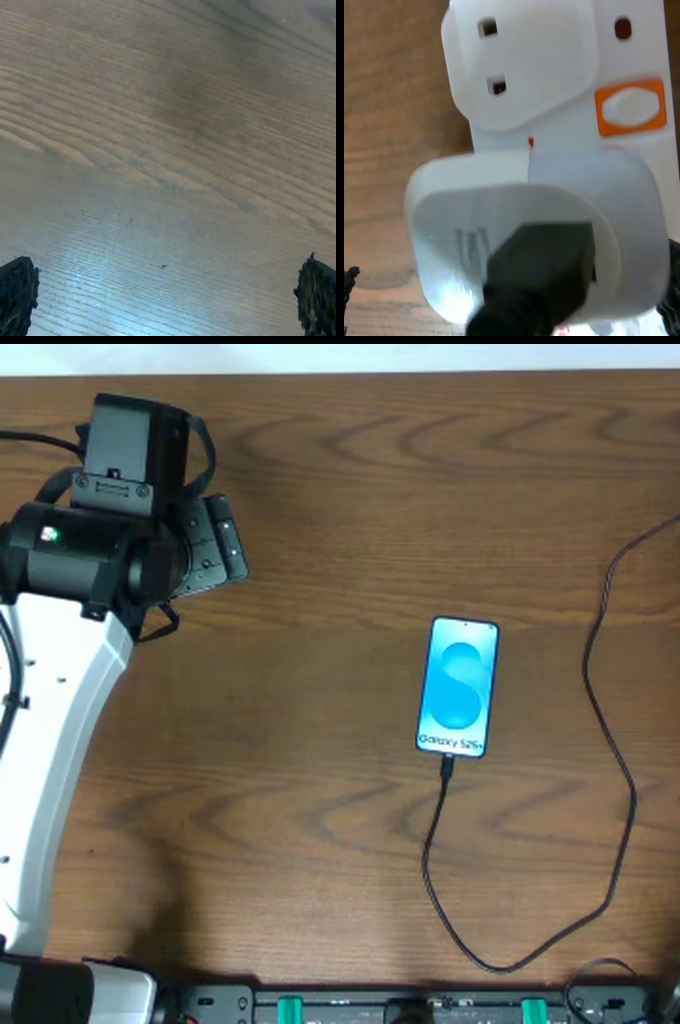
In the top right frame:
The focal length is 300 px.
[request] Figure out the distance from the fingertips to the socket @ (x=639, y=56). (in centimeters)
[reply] 8.2
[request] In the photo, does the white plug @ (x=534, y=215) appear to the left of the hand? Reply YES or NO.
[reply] NO
